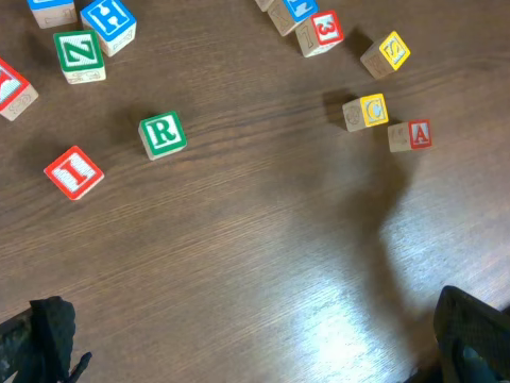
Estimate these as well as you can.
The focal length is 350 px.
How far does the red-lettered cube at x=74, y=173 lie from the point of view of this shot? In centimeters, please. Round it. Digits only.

26

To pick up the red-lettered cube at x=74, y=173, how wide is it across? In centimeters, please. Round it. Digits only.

3

